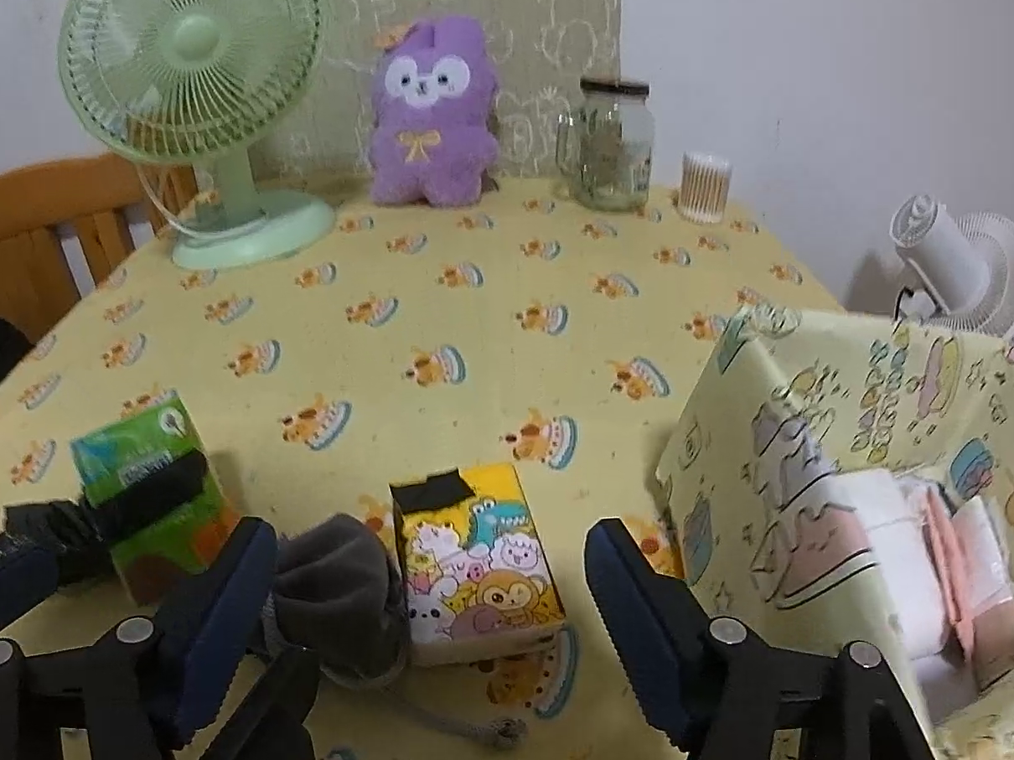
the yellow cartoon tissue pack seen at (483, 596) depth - 0.160m
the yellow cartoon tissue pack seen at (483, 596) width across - 0.050m
